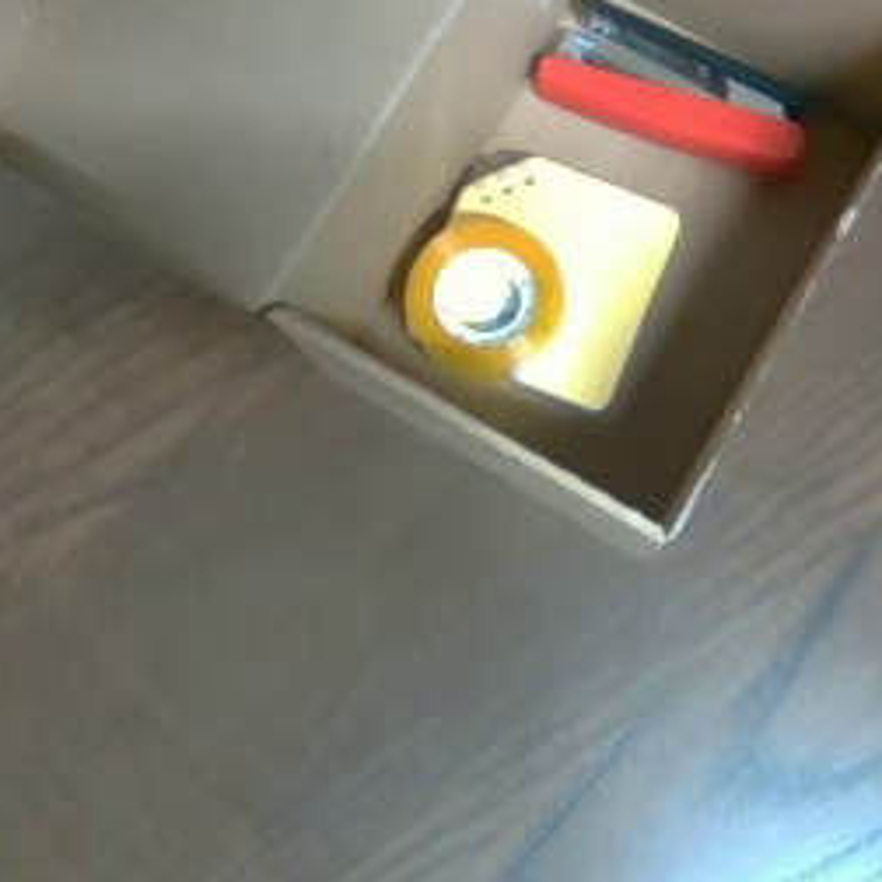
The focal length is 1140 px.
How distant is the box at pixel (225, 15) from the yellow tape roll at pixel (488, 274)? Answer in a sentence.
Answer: Going straight from the yellow tape roll at pixel (488, 274) to the box at pixel (225, 15) covers 12.1 cm.
